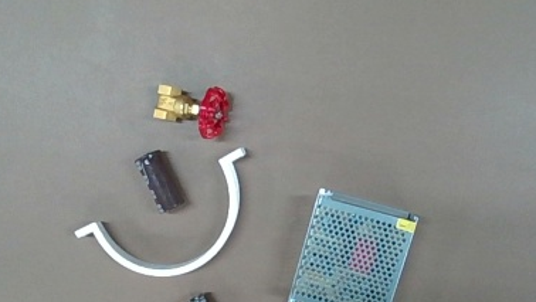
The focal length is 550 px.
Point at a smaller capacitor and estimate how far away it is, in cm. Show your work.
Position in the image: (160, 177)
Edges: (147, 153), (175, 209)
Size in the image = sqrt((175 - 147)^2 + (209 - 153)^2) = 63 px
Real size ≈ 6.3 cm
Depth = focal length * real size / size in the image = 550 * 6.3 / 63 = 55.0 cm
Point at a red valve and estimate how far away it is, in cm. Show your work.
Position in the image: (214, 105)
Edges: (208, 137), (218, 89)
Size in the image = sqrt((218 - 208)^2 + (137 - 89)^2) = 49 px
Real size ≈ 4.8 cm
Depth = focal length * real size / size in the image = 550 * 4.8 / 49 = 53.9 cm
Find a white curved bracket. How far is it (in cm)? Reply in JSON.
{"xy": [94, 230], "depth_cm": 57.6}
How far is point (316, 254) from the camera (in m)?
0.56
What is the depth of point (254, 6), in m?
0.55
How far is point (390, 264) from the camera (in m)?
0.55
